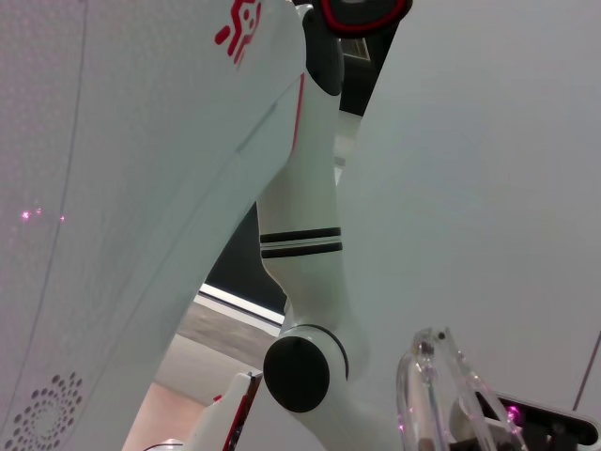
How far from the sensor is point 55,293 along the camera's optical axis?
0.661ft

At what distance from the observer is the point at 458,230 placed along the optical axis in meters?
0.755

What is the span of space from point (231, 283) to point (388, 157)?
350.2cm

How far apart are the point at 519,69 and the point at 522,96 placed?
0.039 meters

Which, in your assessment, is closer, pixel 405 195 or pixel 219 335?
pixel 405 195

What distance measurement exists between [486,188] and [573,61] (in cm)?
20.2

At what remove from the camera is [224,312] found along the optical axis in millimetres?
4133

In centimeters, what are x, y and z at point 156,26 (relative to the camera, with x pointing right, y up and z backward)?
(-5.0, 6.7, -19.2)

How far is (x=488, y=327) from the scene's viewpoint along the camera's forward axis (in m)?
0.726

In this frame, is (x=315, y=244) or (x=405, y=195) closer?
(x=315, y=244)

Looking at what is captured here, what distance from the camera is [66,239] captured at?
19.5 cm

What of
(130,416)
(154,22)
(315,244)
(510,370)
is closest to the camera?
(154,22)

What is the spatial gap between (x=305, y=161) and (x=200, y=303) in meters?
3.887

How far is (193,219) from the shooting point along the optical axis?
28.3 cm

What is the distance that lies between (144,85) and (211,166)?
8.1 cm

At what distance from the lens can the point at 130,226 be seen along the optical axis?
22.8 cm

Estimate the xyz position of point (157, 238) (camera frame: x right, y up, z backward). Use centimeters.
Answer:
(-6.7, -0.5, -25.3)

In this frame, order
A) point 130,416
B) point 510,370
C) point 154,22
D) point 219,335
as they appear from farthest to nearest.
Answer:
point 219,335, point 510,370, point 130,416, point 154,22

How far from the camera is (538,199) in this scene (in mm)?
741

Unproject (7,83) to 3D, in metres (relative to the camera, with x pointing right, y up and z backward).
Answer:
(-0.081, 0.039, -0.155)

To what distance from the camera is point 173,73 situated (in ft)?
0.684

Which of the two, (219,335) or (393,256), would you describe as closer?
(393,256)

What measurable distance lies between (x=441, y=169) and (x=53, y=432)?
63.3 cm
